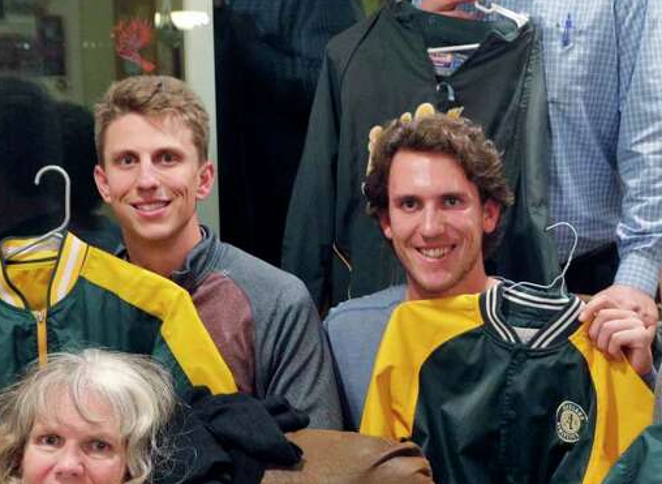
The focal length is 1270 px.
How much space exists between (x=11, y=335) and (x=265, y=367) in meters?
0.42

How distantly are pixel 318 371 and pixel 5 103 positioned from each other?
93 centimetres

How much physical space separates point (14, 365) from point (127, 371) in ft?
1.15

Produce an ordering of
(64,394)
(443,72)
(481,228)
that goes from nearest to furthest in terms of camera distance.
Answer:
(64,394)
(481,228)
(443,72)

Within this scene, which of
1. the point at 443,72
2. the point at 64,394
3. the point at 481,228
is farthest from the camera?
the point at 443,72

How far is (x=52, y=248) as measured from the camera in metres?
2.16

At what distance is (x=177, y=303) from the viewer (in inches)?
82.9

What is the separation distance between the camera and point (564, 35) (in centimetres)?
262

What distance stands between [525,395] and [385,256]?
61cm

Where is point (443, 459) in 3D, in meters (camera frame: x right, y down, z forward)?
(0.18, 0.35, 2.03)

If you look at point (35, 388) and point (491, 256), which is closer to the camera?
point (35, 388)

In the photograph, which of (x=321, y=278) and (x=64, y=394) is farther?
(x=321, y=278)

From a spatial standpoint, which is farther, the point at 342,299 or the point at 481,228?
the point at 342,299

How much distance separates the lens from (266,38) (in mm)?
3014

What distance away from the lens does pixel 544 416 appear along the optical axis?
2009mm

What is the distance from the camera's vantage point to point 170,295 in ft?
6.91

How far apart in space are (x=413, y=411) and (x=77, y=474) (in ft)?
1.89

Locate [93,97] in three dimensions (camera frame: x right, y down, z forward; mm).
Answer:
(-504, -306, 2767)

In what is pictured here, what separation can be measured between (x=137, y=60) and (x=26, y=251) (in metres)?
0.78

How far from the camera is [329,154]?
266 centimetres

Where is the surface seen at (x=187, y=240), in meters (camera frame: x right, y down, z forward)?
(-0.25, 0.00, 2.27)

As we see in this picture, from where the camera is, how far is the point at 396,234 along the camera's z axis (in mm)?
2192

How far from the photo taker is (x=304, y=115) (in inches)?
122
